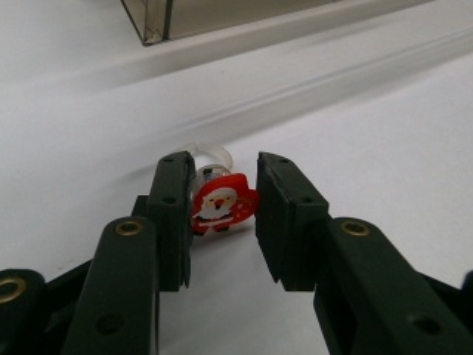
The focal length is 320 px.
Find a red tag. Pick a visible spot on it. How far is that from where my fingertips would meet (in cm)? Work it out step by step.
Where the fingertips would meet: at (228, 198), depth ≈ 11.4 cm
Red tag: at (225, 200), depth ≈ 9.3 cm
Ahead = object depth − fingertip depth = 9.3 − 11.4 = -2.1 cm
Right of the fingertips ≈ -0.3 cm
Down from the fingertips ≈ -0.1 cm
Distance = √(ahead² + right² + down²) = √((-2.1)² + (-0.3)² + (-0.1)²) = 2.1 cm
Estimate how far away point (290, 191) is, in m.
0.082
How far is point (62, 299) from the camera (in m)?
0.070
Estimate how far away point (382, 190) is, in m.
0.128
